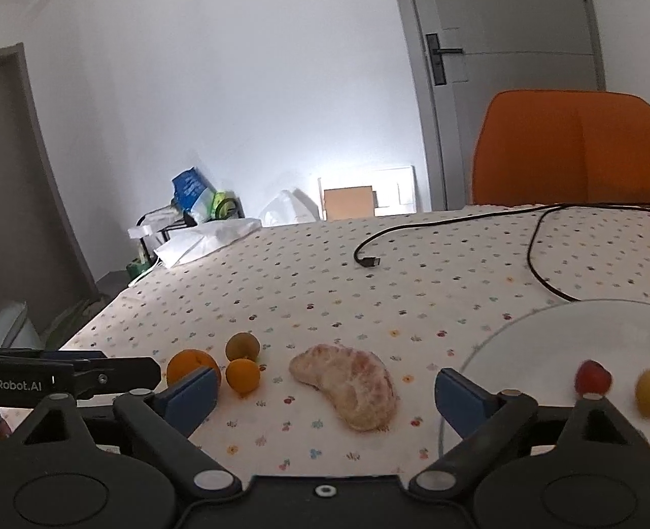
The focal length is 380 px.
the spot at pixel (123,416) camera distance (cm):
7
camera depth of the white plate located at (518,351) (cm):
20
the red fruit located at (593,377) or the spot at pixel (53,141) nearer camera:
red fruit located at (593,377)
